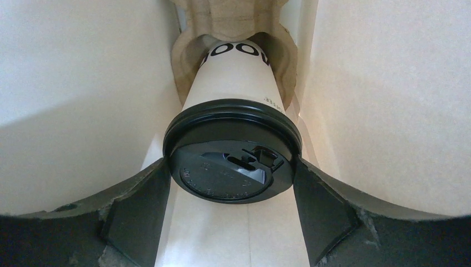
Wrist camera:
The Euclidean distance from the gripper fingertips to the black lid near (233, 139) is 0.033 metres.
